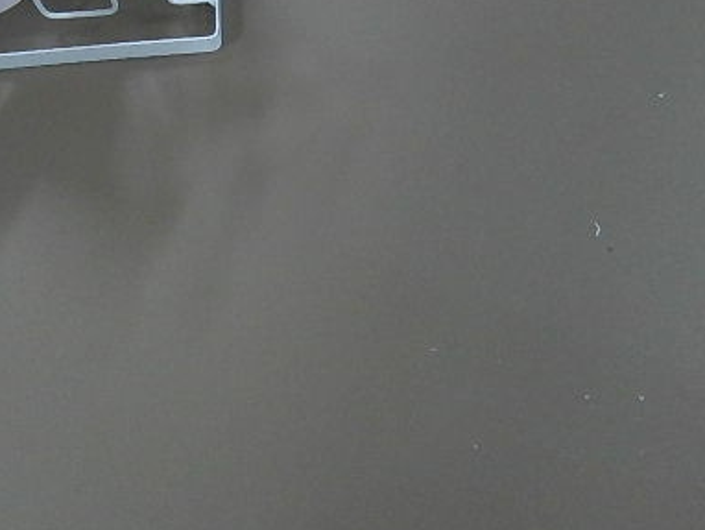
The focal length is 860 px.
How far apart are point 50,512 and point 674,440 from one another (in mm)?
295

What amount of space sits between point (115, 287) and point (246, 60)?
0.15 meters

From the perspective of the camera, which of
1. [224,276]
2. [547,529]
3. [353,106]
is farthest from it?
[353,106]

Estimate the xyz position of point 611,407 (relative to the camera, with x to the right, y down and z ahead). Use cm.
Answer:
(12.2, 6.7, 42.6)

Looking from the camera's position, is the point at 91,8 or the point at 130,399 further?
the point at 91,8

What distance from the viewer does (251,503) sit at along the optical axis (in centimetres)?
40.7

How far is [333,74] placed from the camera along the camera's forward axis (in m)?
0.47

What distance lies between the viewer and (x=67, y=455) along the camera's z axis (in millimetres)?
410

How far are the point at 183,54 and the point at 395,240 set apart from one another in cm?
16.1

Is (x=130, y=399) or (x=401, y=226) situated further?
(x=401, y=226)

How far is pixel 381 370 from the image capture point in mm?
427

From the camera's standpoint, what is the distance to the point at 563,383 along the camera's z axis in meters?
0.43

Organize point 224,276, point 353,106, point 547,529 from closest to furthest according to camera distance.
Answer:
point 547,529 → point 224,276 → point 353,106

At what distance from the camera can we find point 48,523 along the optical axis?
0.40 meters

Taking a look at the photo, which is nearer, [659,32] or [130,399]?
[130,399]

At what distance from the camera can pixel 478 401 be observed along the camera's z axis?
1.394 feet

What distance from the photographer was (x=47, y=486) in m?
0.41

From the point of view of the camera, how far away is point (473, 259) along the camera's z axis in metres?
0.45

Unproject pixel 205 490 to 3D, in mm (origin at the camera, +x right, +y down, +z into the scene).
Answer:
(-70, 107, 408)

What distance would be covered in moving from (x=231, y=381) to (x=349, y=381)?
0.190 feet

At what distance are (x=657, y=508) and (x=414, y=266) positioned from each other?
156 millimetres

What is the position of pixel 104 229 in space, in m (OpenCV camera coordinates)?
(-0.131, -0.018, 0.444)

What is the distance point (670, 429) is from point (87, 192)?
1.026 ft
